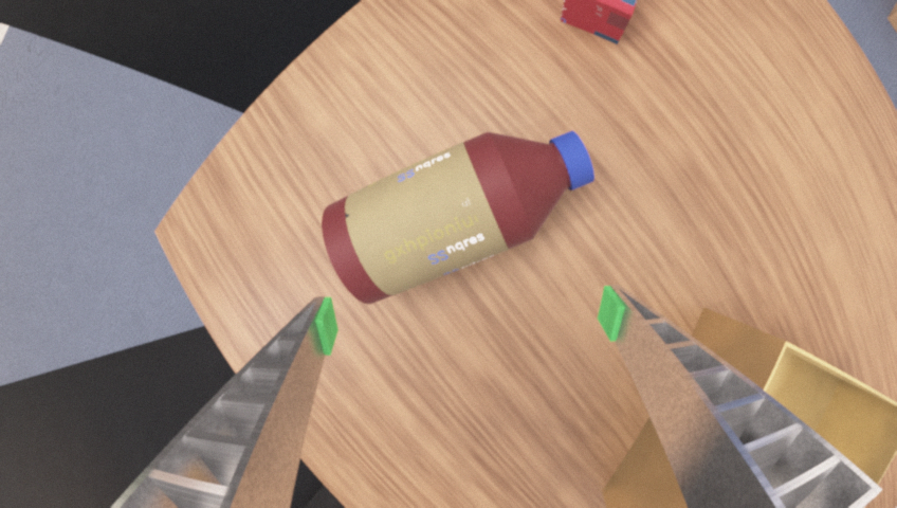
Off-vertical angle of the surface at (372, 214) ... 71 deg
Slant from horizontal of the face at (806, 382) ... 0 deg
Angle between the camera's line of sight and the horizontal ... 80 deg
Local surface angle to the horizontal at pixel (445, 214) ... 8 deg
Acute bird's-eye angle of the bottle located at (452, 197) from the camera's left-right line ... 22 deg
